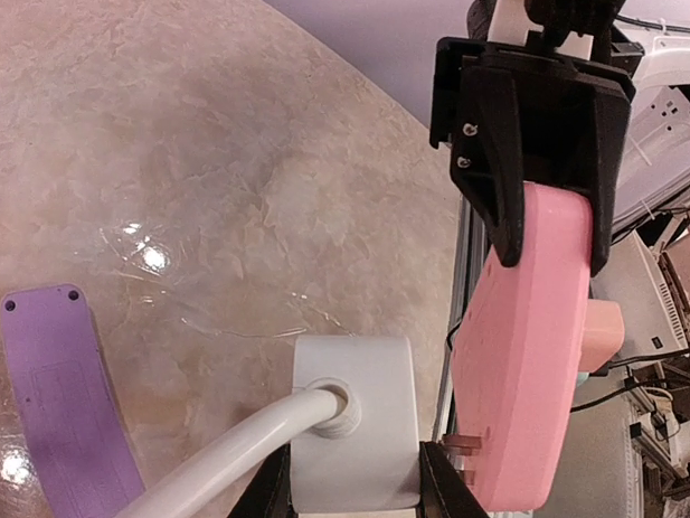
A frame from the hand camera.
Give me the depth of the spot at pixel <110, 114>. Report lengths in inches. 10.6 inches
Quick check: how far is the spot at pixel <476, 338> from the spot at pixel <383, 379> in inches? 3.9 inches
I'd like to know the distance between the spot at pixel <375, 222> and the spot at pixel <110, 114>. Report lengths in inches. 10.7 inches
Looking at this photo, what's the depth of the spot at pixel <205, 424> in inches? 8.3 inches
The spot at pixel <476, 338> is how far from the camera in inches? 7.0 inches
